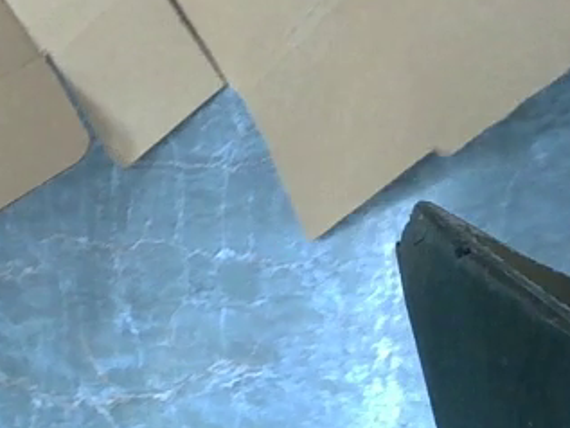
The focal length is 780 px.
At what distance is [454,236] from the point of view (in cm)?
12.7

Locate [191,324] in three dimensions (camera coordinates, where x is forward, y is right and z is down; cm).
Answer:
(28.5, -3.4, 3.9)

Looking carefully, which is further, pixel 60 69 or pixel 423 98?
pixel 60 69

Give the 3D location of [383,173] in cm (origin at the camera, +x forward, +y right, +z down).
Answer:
(24.7, 3.0, -1.3)

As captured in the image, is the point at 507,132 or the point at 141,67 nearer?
the point at 507,132

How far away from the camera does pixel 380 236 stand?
0.249 m

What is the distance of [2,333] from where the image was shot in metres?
0.335

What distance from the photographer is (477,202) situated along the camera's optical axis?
23.4 cm

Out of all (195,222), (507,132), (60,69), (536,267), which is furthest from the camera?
(60,69)

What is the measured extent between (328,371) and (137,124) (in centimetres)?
11.6

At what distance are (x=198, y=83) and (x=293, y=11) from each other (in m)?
0.046

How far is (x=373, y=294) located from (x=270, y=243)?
0.129ft

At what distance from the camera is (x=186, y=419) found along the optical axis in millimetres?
286

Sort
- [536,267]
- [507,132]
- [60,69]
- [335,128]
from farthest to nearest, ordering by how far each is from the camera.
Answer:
[60,69] → [335,128] → [507,132] → [536,267]

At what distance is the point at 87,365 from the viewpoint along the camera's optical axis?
31.0 cm

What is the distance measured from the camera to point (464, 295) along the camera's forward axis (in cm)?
12.1

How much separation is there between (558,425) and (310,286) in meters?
0.168

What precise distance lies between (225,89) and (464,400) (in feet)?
0.577

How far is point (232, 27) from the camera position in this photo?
27.4 cm

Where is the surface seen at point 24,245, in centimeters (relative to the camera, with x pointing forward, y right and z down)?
(32.8, -11.3, 1.4)

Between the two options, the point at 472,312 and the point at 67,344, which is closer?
the point at 472,312

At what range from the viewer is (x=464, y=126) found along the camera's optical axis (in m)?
0.229

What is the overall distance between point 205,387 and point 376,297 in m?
0.074
